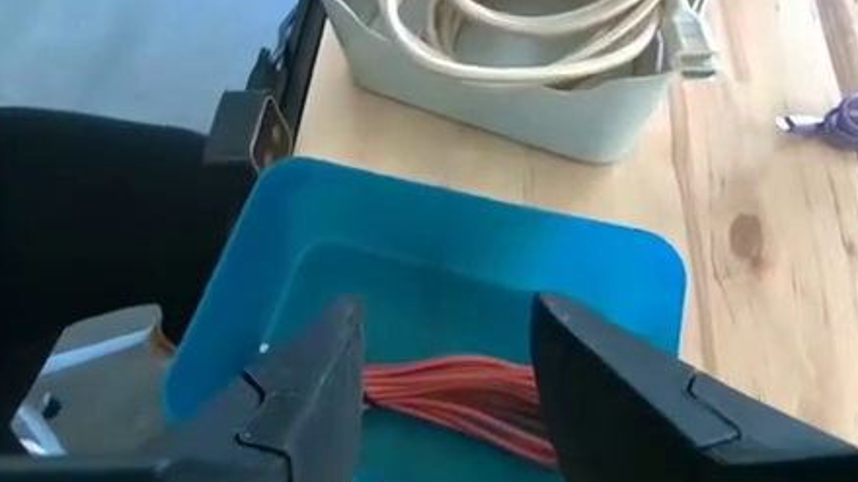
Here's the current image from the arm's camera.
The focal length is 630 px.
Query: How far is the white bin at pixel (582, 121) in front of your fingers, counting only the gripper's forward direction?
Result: 8.6 in
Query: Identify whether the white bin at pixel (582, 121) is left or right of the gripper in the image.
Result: right
